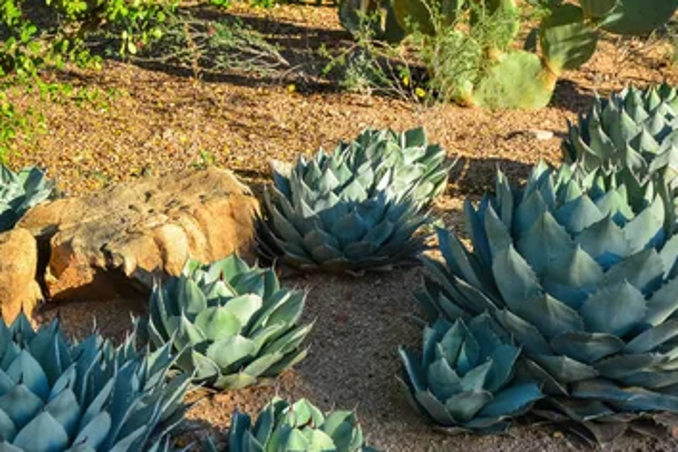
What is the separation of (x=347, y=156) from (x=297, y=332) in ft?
4.02

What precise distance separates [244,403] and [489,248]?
955mm

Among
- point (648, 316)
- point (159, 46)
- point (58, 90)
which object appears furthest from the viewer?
point (159, 46)

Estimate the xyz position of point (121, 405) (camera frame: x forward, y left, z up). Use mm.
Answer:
(2733, 551, -454)

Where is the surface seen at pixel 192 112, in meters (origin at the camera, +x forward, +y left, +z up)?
(6.87, 0.92, 0.71)

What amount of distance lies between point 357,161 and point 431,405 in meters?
1.49

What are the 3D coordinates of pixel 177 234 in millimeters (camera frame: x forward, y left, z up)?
(3902, 580, -30)

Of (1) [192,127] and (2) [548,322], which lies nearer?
(2) [548,322]

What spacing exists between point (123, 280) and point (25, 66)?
2.05m

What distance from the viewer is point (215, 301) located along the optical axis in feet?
11.1

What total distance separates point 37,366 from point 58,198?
2206 millimetres

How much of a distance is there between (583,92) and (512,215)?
4.36m

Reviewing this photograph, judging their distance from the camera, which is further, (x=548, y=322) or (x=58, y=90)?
(x=58, y=90)

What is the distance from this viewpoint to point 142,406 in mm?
2782

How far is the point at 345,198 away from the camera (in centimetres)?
424

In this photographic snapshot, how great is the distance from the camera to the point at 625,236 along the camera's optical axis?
343 centimetres

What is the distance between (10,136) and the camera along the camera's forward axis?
5.78m

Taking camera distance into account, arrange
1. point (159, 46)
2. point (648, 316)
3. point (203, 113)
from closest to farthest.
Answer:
point (648, 316) → point (203, 113) → point (159, 46)

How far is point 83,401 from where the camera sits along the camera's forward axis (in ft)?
8.75

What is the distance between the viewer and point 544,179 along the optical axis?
368 centimetres

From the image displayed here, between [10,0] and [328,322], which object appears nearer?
[328,322]

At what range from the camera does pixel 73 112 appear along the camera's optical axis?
6892mm

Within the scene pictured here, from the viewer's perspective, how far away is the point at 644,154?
4.75 metres
